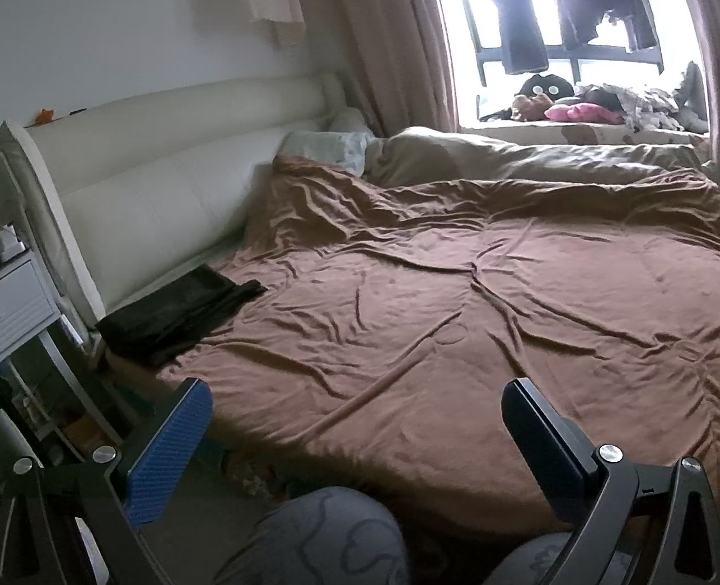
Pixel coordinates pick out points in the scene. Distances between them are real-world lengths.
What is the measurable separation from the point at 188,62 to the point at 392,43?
994 millimetres

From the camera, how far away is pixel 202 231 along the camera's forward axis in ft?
3.554

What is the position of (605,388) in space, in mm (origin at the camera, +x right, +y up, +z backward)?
(276, -111, -311)

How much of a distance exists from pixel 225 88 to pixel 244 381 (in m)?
1.269

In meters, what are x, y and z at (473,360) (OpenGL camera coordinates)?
(0.145, -0.088, -0.424)

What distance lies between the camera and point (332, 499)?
27.4cm

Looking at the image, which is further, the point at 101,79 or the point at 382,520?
the point at 101,79

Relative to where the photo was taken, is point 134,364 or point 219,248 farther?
point 219,248

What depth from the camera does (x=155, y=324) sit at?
558 millimetres

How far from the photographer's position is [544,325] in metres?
0.448

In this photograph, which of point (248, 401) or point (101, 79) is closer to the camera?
point (248, 401)

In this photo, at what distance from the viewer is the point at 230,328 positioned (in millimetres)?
626

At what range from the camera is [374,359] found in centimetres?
47.1

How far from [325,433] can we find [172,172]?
1036 mm

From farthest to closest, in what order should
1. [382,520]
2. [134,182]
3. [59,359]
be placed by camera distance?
1. [134,182]
2. [59,359]
3. [382,520]

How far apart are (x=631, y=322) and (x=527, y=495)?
1.032 feet

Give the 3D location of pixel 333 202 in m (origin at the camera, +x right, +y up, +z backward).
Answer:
(-0.088, 0.296, -1.126)

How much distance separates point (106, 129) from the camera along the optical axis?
0.802 meters

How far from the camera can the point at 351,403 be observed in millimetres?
397

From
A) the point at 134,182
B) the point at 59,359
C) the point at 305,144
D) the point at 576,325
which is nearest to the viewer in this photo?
the point at 576,325

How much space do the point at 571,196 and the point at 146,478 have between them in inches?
41.39

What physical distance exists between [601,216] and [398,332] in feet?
2.353

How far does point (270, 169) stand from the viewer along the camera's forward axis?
4.362ft
